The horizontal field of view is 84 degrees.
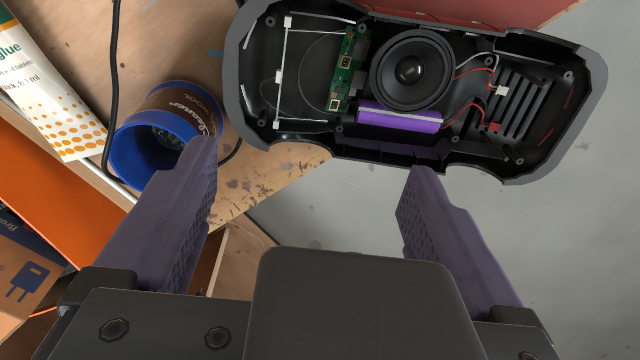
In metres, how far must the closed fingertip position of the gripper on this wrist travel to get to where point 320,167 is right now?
0.96

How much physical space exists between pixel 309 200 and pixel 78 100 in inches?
36.94

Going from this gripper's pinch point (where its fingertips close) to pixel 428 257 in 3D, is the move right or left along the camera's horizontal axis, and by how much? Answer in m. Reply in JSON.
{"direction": "right", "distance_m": 0.042}

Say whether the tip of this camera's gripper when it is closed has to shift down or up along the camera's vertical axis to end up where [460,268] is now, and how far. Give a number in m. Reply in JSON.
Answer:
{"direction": "down", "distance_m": 0.027}

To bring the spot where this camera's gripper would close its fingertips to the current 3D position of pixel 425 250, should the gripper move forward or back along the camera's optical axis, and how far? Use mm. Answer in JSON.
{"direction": "back", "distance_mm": 29}

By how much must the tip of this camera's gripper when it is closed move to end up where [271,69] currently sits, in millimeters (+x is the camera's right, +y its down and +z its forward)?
(-30, -75, 87)

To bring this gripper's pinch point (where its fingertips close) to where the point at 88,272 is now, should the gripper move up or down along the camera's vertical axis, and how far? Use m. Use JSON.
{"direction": "down", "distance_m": 0.022}

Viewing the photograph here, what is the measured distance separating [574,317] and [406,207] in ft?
6.18

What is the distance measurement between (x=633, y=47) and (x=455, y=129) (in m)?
1.00

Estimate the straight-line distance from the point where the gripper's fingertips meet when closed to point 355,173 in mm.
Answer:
978

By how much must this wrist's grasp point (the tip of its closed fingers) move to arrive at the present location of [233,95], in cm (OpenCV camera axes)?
(-5.2, -5.3, 7.0)

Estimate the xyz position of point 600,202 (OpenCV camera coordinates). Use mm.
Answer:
(958, 77, 1216)

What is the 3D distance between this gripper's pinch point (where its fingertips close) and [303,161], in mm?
155

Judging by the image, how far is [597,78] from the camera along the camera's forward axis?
0.23 m

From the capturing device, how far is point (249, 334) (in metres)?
0.04

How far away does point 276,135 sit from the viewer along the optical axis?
0.27 m

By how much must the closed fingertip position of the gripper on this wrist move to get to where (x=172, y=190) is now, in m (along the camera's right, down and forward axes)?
(-0.043, 0.004, -0.047)

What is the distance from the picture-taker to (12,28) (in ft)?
0.76

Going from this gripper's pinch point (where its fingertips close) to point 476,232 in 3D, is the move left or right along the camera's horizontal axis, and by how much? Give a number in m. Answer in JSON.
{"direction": "right", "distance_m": 0.056}

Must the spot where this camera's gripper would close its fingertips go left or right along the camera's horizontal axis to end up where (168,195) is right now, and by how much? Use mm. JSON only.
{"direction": "left", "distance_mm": 43}
